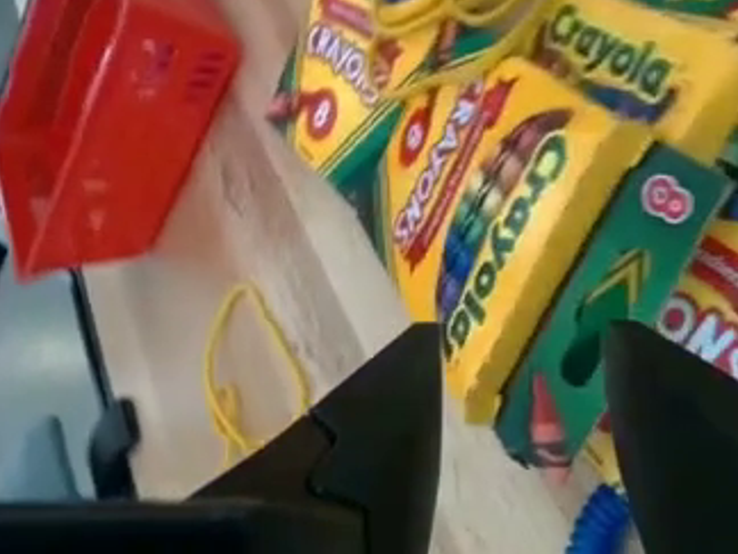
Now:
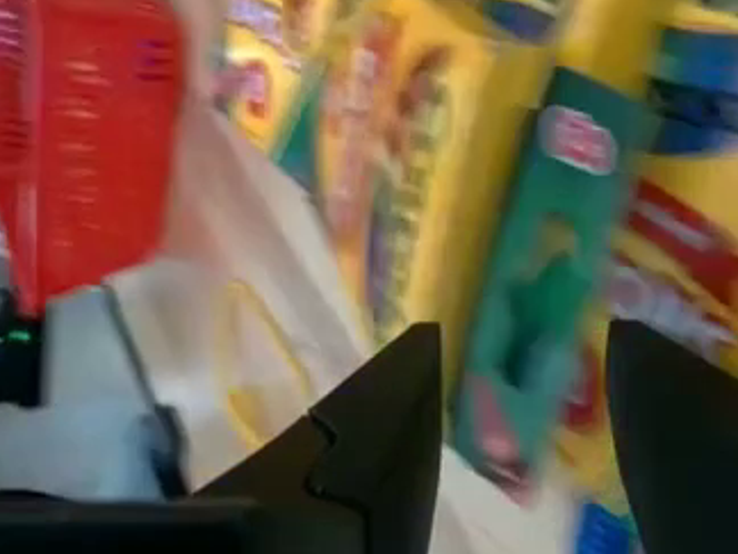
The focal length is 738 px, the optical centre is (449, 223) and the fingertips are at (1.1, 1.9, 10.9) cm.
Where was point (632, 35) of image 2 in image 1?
[715, 128]
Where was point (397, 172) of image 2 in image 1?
[491, 199]
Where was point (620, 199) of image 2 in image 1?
[690, 244]
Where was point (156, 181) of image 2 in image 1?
[175, 180]
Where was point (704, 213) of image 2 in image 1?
out of view
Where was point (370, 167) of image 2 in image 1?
[456, 193]
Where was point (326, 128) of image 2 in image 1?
[396, 158]
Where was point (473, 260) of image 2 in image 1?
[553, 276]
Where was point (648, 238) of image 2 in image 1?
[700, 276]
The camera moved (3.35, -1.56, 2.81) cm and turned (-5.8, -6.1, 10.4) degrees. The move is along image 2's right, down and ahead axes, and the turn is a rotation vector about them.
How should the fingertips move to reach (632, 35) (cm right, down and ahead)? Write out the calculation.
In image 1: (715, 128)
Lens distortion: small
Corrected for the turn = (715, 128) rotated by (5.8, 6.1, -10.4) degrees = (784, -13)
Disparity in x = 784 − 632 = 152 px
Pixels from centre = 784 − 449 = 335 px
Depth = (focal length × move right − pixels from centre × move ahead) ÷ disparity = (738 × 3.35 − 335 × 2.81) ÷ 152 = (2472.3 − 941.35) ÷ 152 = 1530.95 ÷ 152 = 10.1 cm
Right of the camera = (x − centre x) × depth ÷ focal length = (632 − 449) × 10.1 ÷ 738 = 2.5 cm
Down from the camera = (y − centre y) × depth ÷ focal length = (35 − 223) × 10.1 ÷ 738 = -2.6 cm
Offset = (right, down, depth) − fingertips = (2.5, -2.6, 10.1) − (1.1, 1.9, 10.9) = (1.4, -4.5, -0.8) cm
Between the fingers? no
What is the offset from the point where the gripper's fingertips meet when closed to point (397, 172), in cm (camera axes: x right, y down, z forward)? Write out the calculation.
In image 1: (491, 199)
Lens distortion: small
Corrected for the turn = (491, 199) rotated by (5.8, 6.1, -10.4) degrees = (559, 109)
Disparity in x = 559 − 397 = 162 px
Pixels from centre = 559 − 449 = 110 px
Depth = (focal length × move right − pixels from centre × move ahead) ÷ disparity = (738 × 3.35 − 110 × 2.81) ÷ 162 = (2472.3 − 309.1) ÷ 162 = 2163.2 ÷ 162 = 13.4 cm
Right of the camera = (x − centre x) × depth ÷ focal length = (397 − 449) × 13.4 ÷ 738 = -0.9 cm
Down from the camera = (y − centre y) × depth ÷ focal length = (172 − 223) × 13.4 ÷ 738 = -0.9 cm
Offset = (right, down, depth) − fingertips = (-0.9, -0.9, 13.4) − (1.1, 1.9, 10.9) = (-2.0, -2.8, 2.5) cm
Between the fingers? no
